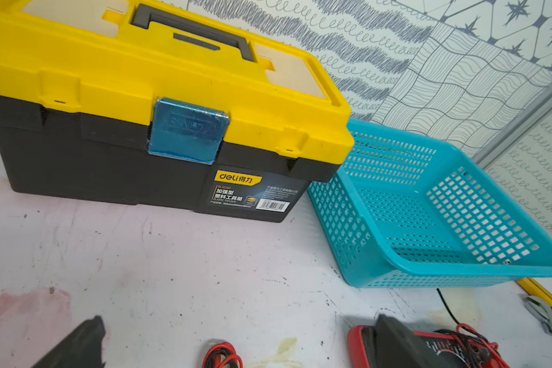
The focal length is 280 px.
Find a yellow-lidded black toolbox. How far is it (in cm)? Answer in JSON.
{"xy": [136, 102], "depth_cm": 23.4}
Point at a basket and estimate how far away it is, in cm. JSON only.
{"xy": [420, 222], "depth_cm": 51.6}
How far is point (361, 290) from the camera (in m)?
0.373
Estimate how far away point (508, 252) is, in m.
0.452
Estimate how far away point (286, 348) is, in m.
0.291
